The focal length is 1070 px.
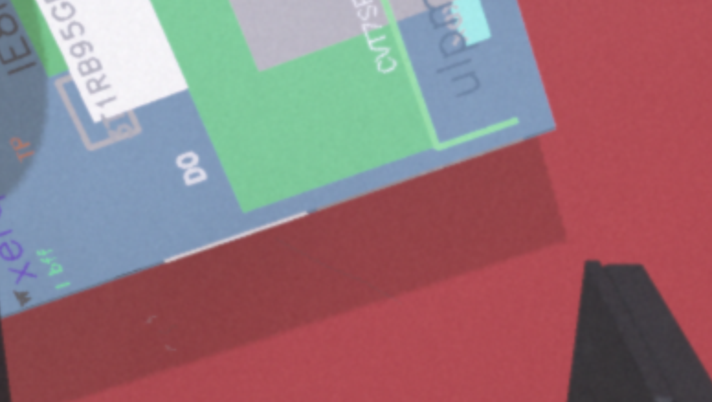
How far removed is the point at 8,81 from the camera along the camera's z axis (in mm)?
159

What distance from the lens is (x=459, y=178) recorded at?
0.671 ft

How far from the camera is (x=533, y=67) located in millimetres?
163

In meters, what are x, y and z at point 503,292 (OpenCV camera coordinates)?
(0.029, 0.018, 0.216)

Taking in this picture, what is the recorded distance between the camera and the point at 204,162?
16.7cm

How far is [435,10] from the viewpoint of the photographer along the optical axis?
15.8 cm

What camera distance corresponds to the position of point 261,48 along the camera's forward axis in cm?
15.9

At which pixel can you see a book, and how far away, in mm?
(17,65), 158 mm

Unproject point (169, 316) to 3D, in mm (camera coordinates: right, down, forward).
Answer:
(-37, 23, 214)

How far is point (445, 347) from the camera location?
0.723 ft

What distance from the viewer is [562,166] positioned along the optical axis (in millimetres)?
204
